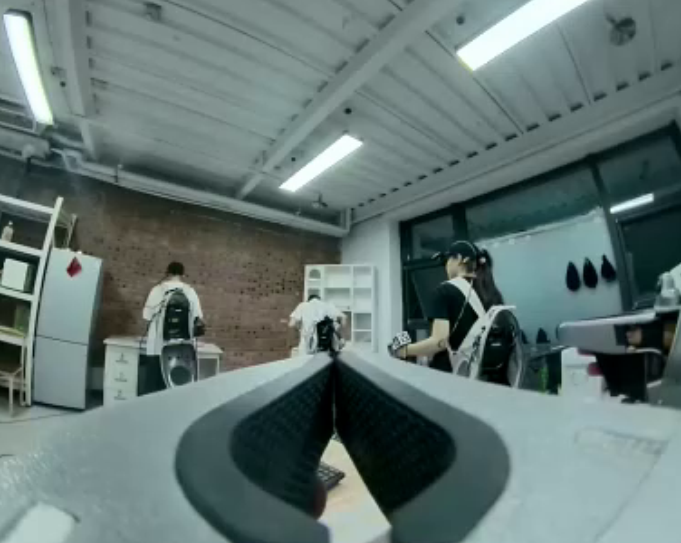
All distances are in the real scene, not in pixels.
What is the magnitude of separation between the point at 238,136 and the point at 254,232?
160.5 cm

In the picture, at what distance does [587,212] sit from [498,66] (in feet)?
5.790

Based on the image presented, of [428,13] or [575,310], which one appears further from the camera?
[575,310]

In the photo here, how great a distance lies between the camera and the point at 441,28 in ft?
4.153

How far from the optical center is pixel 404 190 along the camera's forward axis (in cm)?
354.4

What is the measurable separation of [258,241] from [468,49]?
11.252 ft

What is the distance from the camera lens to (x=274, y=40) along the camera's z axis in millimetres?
1392

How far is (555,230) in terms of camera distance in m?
2.451

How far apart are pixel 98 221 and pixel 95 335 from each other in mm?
1322

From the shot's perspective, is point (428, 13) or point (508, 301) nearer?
point (428, 13)

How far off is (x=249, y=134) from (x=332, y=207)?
6.788 ft

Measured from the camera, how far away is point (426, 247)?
3798mm

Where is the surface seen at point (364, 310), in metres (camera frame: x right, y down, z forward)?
(0.329, 0.533, 3.752)

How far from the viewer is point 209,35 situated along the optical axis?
1294mm

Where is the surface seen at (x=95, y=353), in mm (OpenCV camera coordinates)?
(-2707, 1053, 2472)

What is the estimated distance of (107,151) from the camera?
99.90 inches

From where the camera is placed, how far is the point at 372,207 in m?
4.031

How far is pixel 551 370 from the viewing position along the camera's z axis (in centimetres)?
227.0

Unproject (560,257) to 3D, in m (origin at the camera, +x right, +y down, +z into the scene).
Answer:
(2.260, -0.050, 2.405)

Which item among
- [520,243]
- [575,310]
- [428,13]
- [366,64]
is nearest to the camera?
[428,13]

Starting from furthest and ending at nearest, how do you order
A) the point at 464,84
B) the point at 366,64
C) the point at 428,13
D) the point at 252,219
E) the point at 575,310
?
the point at 252,219 → the point at 575,310 → the point at 464,84 → the point at 366,64 → the point at 428,13

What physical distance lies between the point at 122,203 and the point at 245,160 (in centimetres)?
167.0

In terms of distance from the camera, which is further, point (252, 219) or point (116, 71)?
point (252, 219)
